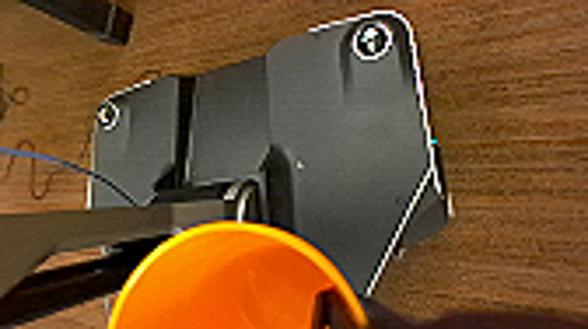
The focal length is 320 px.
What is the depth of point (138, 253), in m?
0.34
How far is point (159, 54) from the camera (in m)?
0.82
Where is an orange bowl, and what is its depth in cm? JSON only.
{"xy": [229, 281], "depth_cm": 17.4}
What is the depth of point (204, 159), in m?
0.59
